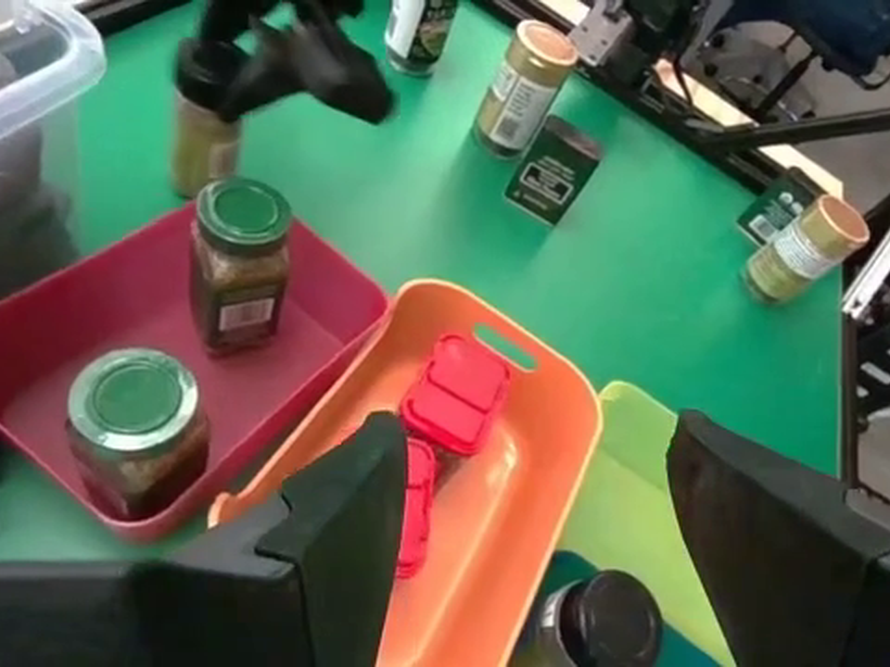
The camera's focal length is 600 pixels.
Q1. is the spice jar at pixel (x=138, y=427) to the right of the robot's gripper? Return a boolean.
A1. False

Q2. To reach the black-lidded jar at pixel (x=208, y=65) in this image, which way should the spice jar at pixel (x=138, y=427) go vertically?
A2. Up.

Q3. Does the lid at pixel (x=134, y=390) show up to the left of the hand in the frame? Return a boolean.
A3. True

